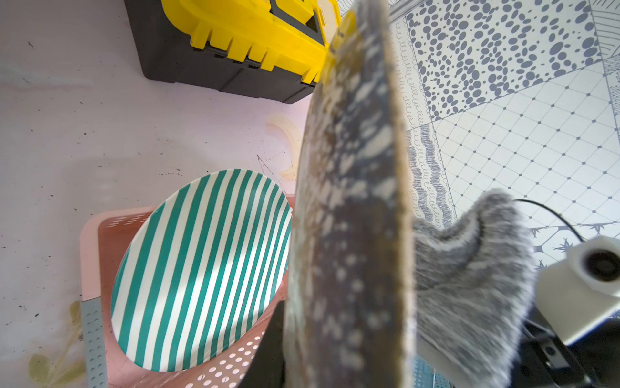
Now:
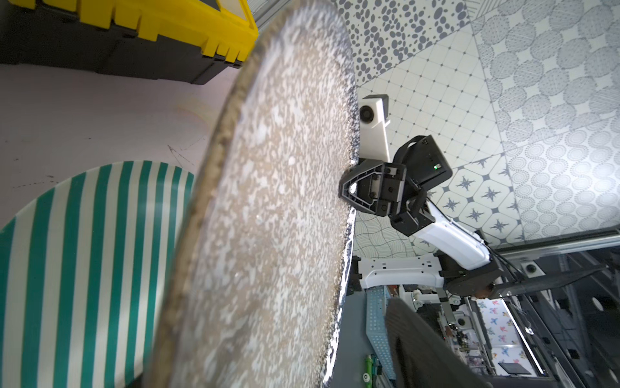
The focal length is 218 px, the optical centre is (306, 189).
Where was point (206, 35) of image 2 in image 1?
[309, 66]
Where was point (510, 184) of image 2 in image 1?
out of view
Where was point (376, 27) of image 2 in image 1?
[472, 59]
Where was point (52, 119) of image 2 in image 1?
[186, 125]
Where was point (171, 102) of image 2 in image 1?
[265, 118]
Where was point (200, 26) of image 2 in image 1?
[306, 59]
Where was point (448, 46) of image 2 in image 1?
[565, 85]
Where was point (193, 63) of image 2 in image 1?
[289, 87]
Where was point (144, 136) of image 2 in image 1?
[242, 145]
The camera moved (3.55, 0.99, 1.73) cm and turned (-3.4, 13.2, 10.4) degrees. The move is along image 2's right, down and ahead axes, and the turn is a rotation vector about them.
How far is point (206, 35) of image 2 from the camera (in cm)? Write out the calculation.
In image 1: (309, 66)
Lens distortion: small, but non-square pixels can throw off triangulation
Estimated depth: about 32.5 cm
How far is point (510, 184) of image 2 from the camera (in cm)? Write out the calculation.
In image 1: out of view, so can't triangulate
Estimated depth: about 66.2 cm
